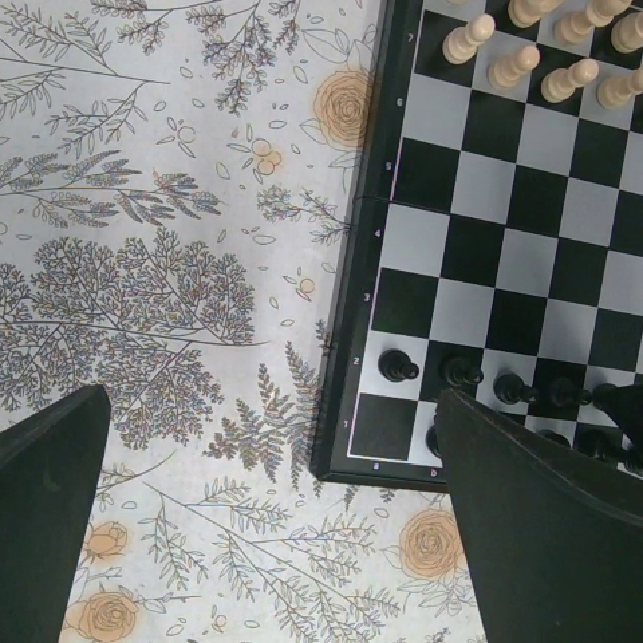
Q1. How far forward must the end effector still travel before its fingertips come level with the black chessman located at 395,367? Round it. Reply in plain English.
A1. The black chessman located at 395,367: 9 centimeters.

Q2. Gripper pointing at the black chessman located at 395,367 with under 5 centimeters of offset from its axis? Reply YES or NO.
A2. NO.

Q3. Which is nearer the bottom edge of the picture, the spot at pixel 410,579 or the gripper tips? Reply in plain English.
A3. The spot at pixel 410,579 is closer to the bottom edge than the gripper tips.

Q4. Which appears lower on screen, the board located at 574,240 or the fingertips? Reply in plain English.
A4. In the camera image, the fingertips appear lower than the board located at 574,240.

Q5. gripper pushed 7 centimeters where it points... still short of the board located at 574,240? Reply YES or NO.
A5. YES.

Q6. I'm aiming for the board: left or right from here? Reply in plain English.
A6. Right, I think.

